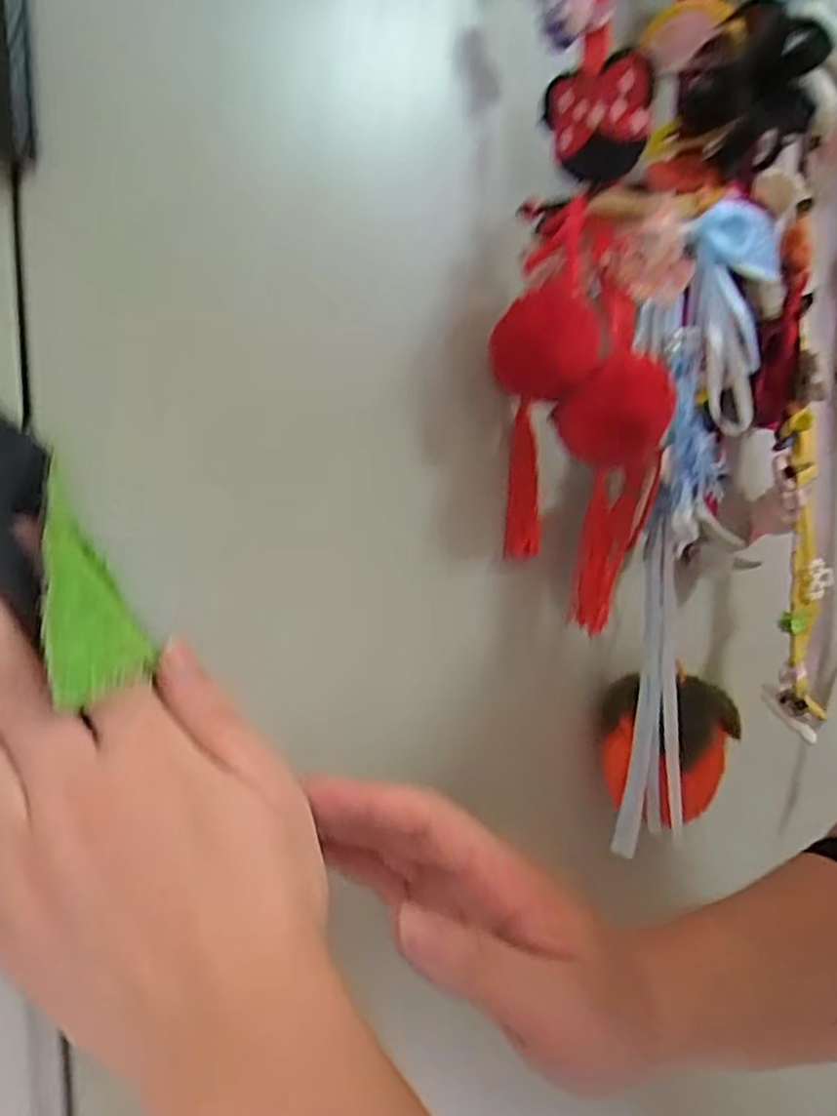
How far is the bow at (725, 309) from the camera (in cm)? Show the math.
Edge pixels: (733, 199), (737, 435)
Real size ≈ 12.6 cm
Apparent size = sqrt((737 - 733)^2 + (435 - 199)^2) = 236 px
Focal length ≈ 730 px
Depth = focal length * real size / apparent size = 730 * 12.6 / 236 = 39.0 cm
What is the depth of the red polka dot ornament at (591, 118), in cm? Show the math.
Edge pixels: (610, 55), (610, 185)
Real size ≈ 5.9 cm
Apparent size = 185 - 55 = 130 px
Depth = focal length * real size / apparent size = 730 * 5.9 / 130 = 33.1 cm
